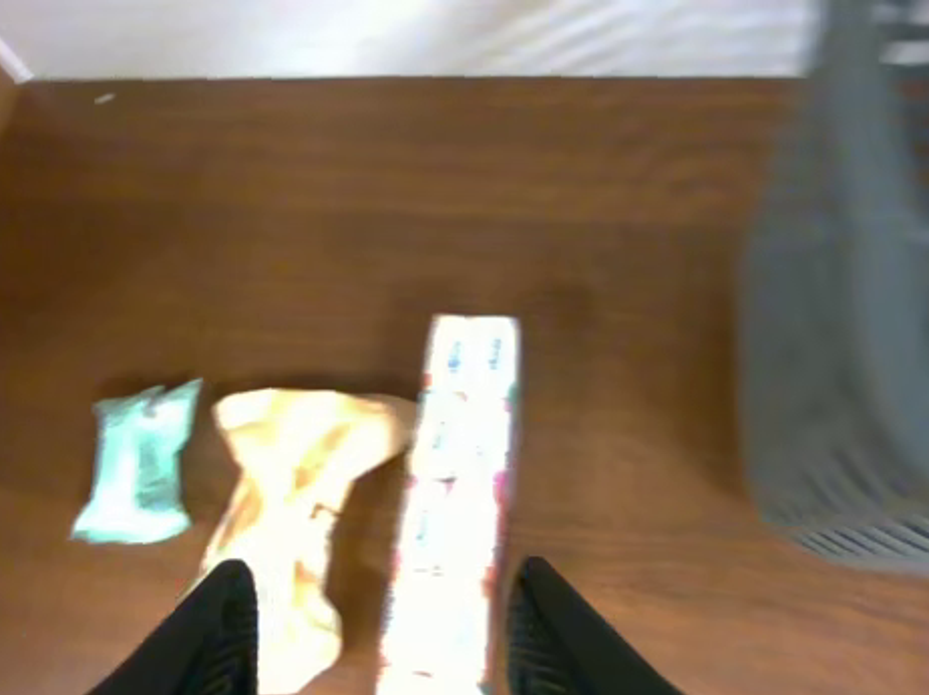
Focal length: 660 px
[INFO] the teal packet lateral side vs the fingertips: left
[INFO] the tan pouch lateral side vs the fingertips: left
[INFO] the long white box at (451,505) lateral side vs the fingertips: right
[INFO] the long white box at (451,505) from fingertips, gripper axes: right by 0.029 m, then down by 0.172 m, then forward by 0.238 m
